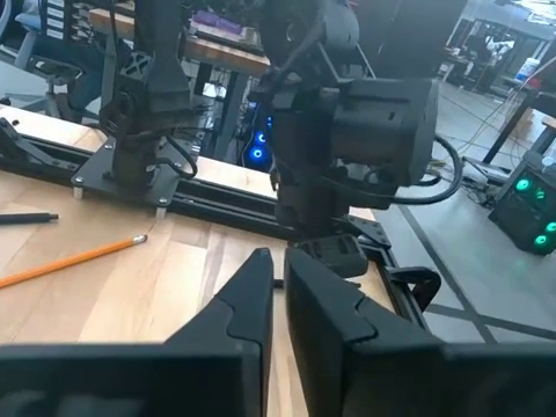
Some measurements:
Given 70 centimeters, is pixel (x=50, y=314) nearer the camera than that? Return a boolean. true
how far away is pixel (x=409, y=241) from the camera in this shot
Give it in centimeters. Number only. 254.2
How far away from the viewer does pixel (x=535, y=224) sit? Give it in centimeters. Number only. 300.2
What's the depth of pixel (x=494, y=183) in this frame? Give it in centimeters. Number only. 368.0
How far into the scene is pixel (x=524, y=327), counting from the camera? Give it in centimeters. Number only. 213.3
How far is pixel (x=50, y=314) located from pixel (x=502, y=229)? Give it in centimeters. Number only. 358.9
